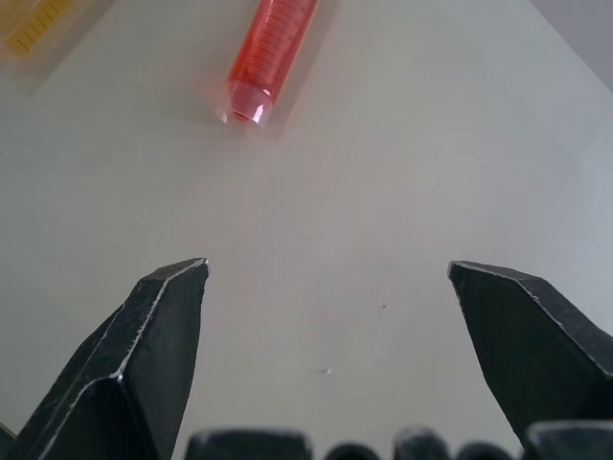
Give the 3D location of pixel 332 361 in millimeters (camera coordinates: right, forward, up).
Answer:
(15, 185, -65)

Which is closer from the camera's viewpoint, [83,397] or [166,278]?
[83,397]

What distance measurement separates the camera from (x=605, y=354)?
60mm

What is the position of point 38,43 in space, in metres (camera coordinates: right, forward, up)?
(-0.132, 0.186, 0.093)

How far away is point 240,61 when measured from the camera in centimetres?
19.9

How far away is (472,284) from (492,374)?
0.021 meters

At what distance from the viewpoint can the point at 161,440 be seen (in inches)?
2.61

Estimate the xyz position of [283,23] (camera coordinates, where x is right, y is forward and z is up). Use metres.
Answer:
(-0.010, 0.203, 0.112)

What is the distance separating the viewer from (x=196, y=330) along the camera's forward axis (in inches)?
3.59

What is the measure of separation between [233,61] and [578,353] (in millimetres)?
214

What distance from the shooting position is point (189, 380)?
3.30 inches

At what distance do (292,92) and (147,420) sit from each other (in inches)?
7.93

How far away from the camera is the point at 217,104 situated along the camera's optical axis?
0.215 m

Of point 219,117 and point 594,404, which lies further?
point 219,117

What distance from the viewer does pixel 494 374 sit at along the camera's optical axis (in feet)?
0.272

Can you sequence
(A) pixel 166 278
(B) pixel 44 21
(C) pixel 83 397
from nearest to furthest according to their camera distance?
1. (C) pixel 83 397
2. (A) pixel 166 278
3. (B) pixel 44 21

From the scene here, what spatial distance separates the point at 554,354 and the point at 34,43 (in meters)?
0.241

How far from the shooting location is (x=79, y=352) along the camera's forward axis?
6.2 centimetres

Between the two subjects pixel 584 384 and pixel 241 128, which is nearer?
pixel 584 384

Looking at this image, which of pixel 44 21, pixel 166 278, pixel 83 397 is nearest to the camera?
pixel 83 397

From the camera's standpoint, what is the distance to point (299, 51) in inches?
9.04
